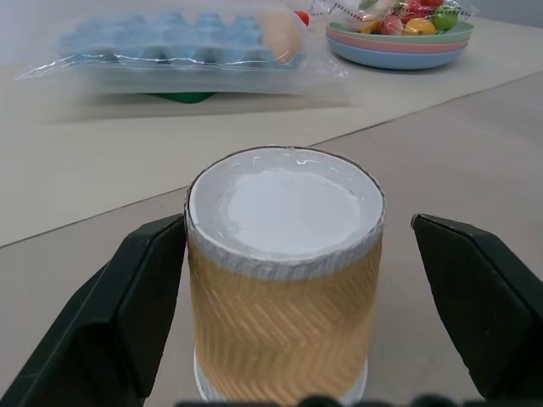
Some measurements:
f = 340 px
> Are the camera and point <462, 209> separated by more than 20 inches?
No.
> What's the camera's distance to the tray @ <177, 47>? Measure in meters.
0.306 meters.
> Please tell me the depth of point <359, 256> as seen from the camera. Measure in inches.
3.2 inches.
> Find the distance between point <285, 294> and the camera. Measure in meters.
0.078 meters.
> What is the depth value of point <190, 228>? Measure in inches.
3.4 inches.
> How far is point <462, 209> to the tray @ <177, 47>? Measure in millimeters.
273 millimeters.
